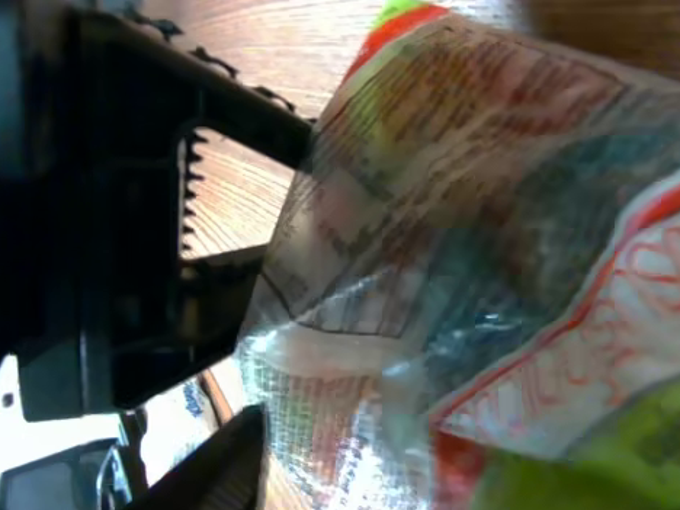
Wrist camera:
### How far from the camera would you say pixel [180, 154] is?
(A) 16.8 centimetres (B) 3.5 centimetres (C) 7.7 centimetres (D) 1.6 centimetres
(C) 7.7 centimetres

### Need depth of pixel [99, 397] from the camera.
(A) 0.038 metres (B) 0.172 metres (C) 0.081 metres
(C) 0.081 metres

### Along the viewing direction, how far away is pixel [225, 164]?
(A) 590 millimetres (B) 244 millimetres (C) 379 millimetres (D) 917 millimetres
(B) 244 millimetres

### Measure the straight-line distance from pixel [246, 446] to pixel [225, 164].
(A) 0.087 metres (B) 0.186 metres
(B) 0.186 metres

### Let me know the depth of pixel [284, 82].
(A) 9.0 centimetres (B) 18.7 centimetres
(B) 18.7 centimetres

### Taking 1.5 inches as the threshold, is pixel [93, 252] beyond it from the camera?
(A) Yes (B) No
(A) Yes

